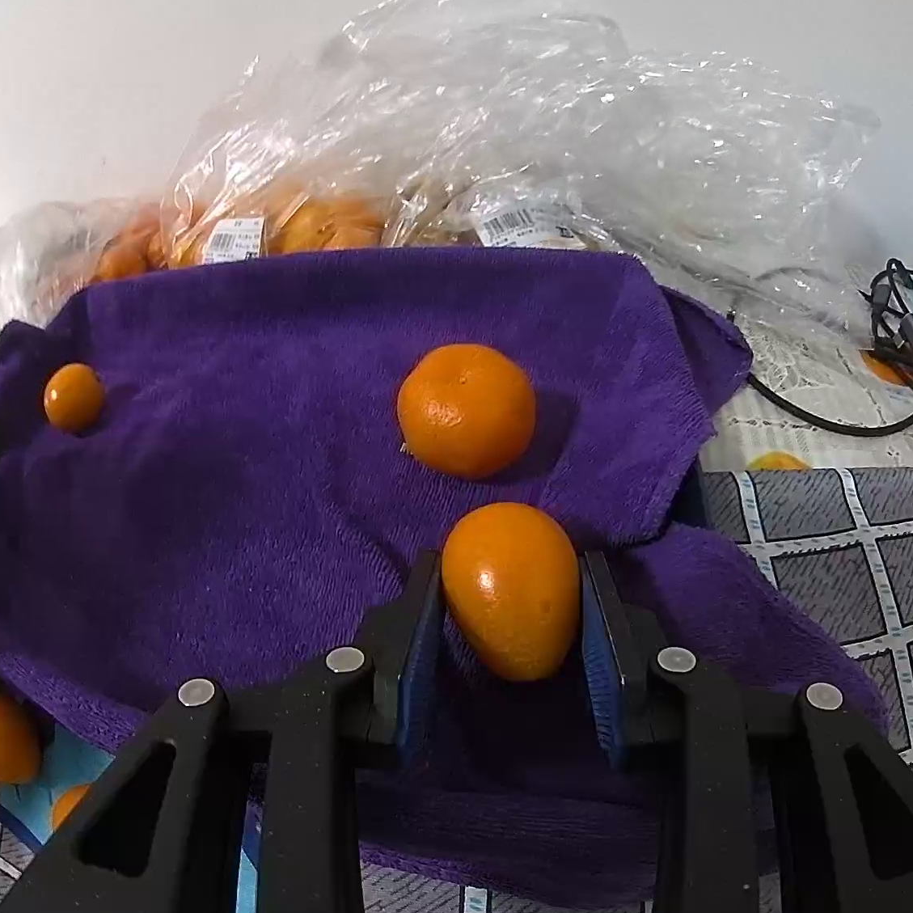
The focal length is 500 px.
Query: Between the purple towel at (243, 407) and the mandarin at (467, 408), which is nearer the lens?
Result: The mandarin is in front.
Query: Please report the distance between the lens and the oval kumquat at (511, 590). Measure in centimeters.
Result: Somewhere near 9.8 centimeters.
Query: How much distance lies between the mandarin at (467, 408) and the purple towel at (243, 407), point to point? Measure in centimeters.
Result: I'd say 10.7 centimeters.
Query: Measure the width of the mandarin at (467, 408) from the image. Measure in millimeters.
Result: roughly 41 millimeters
